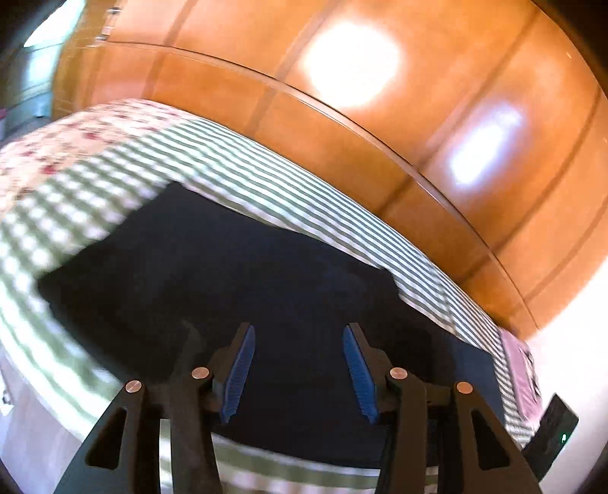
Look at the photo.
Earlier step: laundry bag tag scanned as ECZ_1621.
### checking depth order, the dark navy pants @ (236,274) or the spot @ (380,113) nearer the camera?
the dark navy pants

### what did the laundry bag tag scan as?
The laundry bag tag scanned as ECZ_1621.

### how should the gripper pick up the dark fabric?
Pinch it lightly at an edge or corner and lift slowly so it doesn't bunch up or drag the layer below.

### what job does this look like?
It looks like handling a dark garment laid out on a bed, probably to fold or straighten it.

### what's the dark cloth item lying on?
It's lying on green-and-white checked and striped bedding.

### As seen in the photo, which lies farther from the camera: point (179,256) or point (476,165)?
point (476,165)

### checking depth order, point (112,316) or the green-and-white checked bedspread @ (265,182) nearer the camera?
point (112,316)

